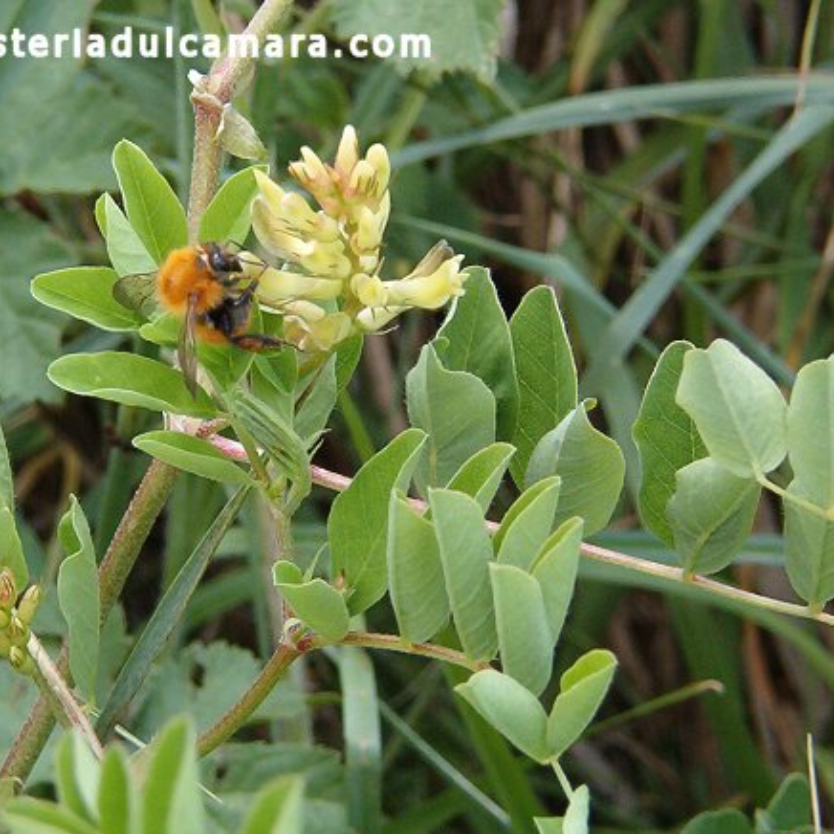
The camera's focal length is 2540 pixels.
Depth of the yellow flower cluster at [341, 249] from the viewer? 10.8 in.
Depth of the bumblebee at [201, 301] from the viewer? 10.8 in.
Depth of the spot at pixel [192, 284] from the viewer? 11.0 in.
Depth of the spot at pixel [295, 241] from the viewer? 10.8 in.
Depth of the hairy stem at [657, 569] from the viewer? 11.3 in.
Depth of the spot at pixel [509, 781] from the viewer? 15.0 in.
